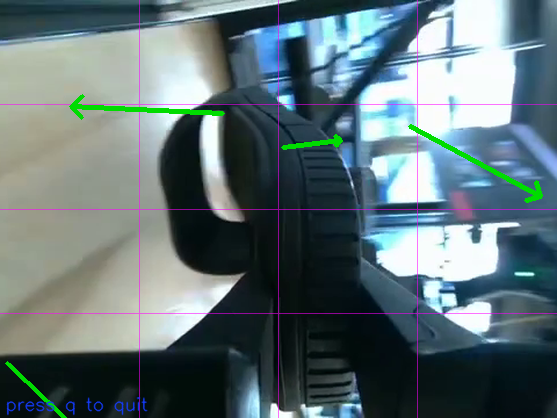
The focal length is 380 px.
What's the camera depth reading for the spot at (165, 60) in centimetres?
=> 29.9 centimeters
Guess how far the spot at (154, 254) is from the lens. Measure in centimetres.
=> 26.9 centimeters
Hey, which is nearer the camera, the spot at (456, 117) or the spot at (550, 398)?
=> The spot at (550, 398)
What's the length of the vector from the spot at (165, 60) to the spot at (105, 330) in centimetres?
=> 20.7 centimeters
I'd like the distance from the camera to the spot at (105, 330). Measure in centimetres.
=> 21.4 centimeters
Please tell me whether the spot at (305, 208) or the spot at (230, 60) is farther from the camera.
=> The spot at (230, 60)
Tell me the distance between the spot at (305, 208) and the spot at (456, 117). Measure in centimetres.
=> 319.0 centimeters
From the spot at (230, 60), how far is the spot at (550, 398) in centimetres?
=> 44.6 centimeters
